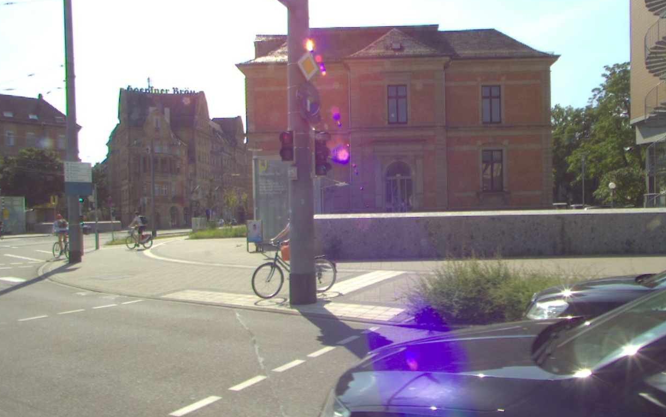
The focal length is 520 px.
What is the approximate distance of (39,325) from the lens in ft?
28.0

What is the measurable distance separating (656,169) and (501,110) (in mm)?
12280

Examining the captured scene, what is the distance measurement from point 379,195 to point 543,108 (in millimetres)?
11981

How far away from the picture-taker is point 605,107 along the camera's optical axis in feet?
193

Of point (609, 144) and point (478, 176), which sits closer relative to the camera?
point (478, 176)

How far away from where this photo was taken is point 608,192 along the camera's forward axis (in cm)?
3999

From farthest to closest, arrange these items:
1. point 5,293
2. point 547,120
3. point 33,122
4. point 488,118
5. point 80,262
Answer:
point 33,122 > point 488,118 > point 547,120 > point 80,262 > point 5,293

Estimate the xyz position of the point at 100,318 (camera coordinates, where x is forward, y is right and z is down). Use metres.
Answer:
(9.20, -3.94, 1.80)

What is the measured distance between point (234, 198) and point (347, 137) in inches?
1264

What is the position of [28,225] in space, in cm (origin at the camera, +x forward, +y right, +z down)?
(7535, -4169, 228)

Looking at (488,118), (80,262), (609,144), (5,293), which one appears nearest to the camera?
(5,293)

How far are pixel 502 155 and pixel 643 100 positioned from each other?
12345 millimetres

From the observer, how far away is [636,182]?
38.6 metres

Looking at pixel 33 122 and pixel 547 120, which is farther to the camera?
pixel 33 122

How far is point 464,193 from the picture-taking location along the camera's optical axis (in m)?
33.7

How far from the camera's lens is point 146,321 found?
28.7 ft

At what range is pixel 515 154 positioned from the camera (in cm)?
3342

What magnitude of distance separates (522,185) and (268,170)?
56.3ft

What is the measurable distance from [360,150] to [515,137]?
398 inches

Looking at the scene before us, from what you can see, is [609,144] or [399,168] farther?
[609,144]

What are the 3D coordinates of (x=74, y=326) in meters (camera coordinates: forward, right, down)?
(8.44, -4.00, 1.77)

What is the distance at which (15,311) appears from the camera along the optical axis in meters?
10.1

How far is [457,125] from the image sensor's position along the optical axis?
33814 millimetres
